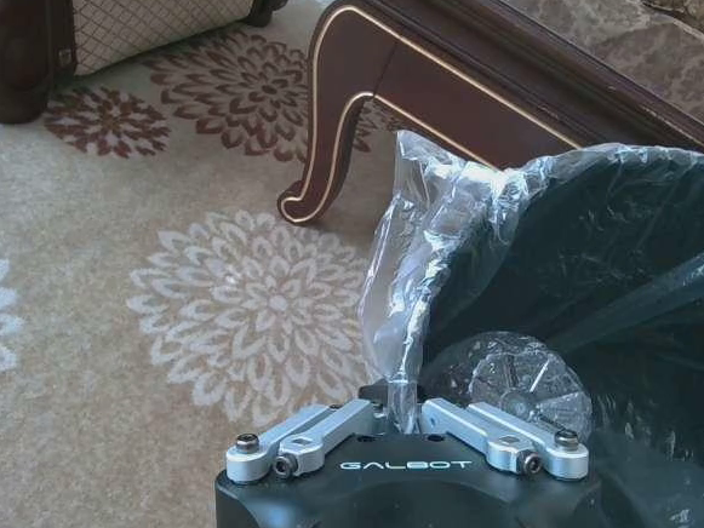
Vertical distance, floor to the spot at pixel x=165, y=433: 0 millimetres
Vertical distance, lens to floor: 638 millimetres
